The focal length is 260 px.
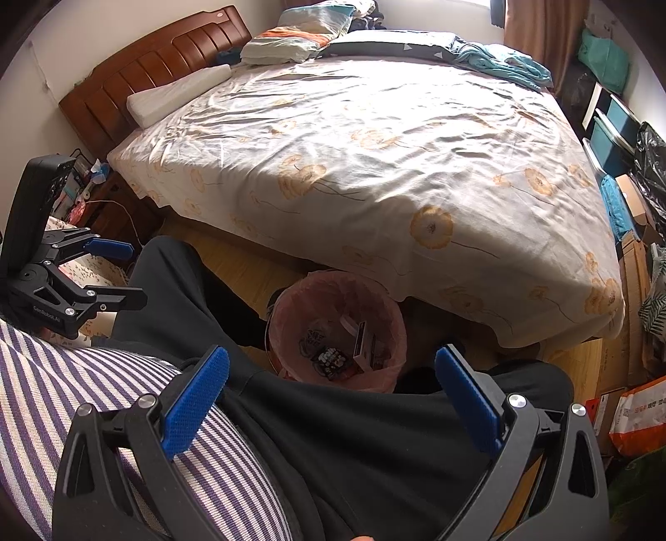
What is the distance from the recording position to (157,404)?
0.066 m

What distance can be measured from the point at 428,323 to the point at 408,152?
0.560 meters

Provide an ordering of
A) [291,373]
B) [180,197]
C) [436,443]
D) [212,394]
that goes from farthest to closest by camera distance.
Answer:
[180,197] > [291,373] > [436,443] > [212,394]

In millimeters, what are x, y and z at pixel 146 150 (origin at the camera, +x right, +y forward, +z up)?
(-699, 709, 484)

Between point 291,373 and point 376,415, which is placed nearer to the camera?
point 376,415

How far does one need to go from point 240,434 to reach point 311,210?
1.225 feet

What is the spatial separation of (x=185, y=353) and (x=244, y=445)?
16.0 centimetres

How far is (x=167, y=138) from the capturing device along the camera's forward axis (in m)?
0.719

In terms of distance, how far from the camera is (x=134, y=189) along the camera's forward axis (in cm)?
93.0

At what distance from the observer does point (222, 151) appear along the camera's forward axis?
54.7 centimetres

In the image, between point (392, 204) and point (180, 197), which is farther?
point (180, 197)

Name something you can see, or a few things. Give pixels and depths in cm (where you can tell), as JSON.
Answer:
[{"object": "orange parcel", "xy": [637, 416]}, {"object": "flowered sheet", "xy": [375, 167], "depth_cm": 40.2}]

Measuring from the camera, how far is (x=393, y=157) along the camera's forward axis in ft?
1.341

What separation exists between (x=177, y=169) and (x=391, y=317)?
27.35 inches

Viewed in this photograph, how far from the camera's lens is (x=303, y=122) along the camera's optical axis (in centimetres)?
53.7

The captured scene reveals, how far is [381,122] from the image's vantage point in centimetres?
48.0

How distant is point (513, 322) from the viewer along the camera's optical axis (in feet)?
1.301

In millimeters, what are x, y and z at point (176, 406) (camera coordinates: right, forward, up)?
(-53, 70, -45)
